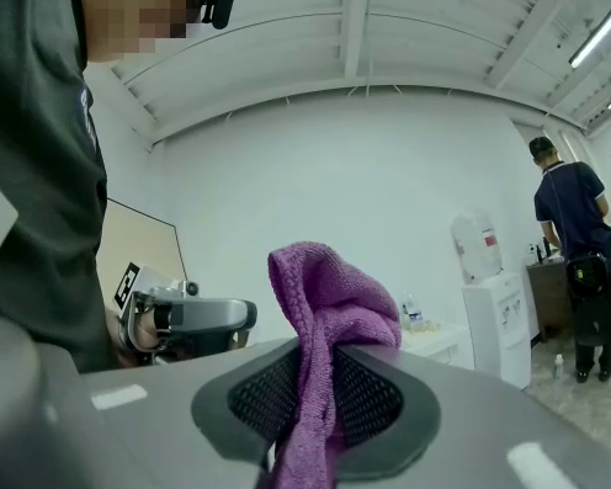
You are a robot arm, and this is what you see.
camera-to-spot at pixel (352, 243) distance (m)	1.21
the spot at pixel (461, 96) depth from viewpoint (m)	1.41
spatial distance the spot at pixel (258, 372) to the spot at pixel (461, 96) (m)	2.91
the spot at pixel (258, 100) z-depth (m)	1.45
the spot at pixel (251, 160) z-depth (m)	1.44
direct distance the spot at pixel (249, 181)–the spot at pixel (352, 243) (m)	0.91
